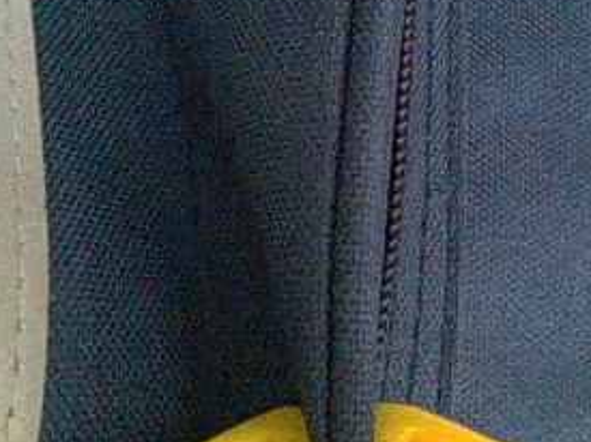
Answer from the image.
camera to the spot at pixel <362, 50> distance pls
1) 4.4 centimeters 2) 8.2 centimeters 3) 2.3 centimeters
2
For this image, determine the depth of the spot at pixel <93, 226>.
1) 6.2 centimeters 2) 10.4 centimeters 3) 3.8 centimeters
2
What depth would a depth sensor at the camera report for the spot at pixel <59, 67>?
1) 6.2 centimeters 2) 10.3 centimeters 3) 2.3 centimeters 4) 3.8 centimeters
2
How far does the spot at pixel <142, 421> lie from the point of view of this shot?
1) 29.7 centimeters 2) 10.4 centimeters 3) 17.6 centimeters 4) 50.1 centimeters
2
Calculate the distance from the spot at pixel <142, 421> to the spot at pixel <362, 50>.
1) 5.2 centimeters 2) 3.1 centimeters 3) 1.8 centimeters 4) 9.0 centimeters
1
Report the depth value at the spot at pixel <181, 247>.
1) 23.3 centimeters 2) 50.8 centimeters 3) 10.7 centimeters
3
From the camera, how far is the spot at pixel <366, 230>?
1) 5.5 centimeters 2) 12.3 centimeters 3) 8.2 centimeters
3
